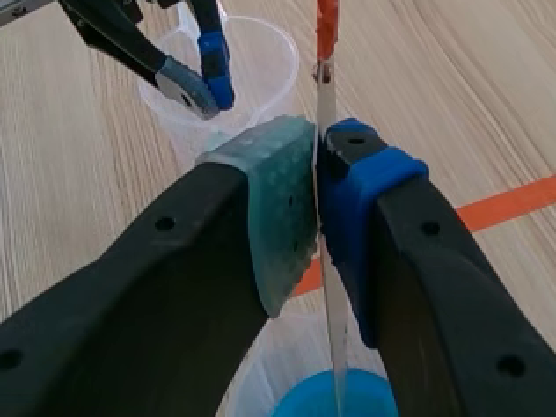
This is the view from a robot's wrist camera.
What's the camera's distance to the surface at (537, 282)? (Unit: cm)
40.1 cm

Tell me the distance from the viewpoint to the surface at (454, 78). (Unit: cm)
49.4 cm

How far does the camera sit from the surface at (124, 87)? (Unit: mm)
528 mm

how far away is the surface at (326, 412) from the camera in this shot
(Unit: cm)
36.4 cm

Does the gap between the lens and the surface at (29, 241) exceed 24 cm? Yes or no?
Yes

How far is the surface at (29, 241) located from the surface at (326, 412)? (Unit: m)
0.223 m

